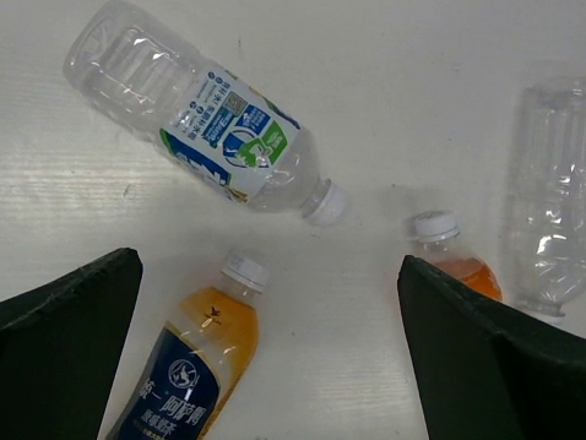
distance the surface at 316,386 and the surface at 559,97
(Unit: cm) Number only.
32.8

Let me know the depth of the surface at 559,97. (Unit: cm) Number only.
42.6

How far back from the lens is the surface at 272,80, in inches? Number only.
14.1

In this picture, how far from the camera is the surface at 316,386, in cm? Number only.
37.8

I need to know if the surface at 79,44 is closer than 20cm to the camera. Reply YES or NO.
NO

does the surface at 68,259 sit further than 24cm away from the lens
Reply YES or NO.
YES

